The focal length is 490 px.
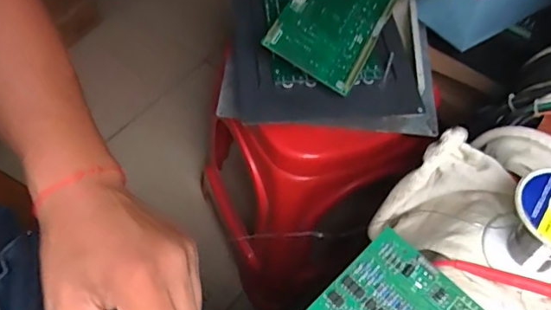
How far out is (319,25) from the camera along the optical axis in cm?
61.5

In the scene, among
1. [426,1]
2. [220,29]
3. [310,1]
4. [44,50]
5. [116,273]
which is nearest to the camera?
[116,273]

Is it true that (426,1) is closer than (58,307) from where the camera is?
No

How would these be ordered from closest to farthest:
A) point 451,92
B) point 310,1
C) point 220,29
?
point 310,1
point 451,92
point 220,29

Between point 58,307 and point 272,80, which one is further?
point 272,80

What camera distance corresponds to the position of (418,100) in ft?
2.02

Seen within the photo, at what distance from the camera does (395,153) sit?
695 mm

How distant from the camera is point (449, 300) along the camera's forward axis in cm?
30.3

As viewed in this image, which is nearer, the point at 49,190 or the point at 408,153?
the point at 49,190

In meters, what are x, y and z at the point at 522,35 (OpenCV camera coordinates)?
(0.381, -0.183, 0.750)

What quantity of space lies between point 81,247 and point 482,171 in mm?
296

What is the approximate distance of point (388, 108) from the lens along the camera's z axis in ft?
2.02

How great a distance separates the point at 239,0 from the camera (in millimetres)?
685

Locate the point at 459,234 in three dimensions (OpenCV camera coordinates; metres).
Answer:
(0.140, 0.060, 0.372)

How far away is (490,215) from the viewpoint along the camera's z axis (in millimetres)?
384

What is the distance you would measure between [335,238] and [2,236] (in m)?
0.52

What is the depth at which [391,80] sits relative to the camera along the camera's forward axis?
630 millimetres

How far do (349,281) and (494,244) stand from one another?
0.12 metres

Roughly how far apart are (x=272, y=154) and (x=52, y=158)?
0.39 metres

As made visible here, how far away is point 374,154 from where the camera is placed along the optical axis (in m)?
0.68

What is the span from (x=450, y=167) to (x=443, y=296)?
135 millimetres

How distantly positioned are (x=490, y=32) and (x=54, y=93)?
2.096 ft

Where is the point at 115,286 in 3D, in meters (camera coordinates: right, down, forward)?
(-0.086, 0.070, 0.264)
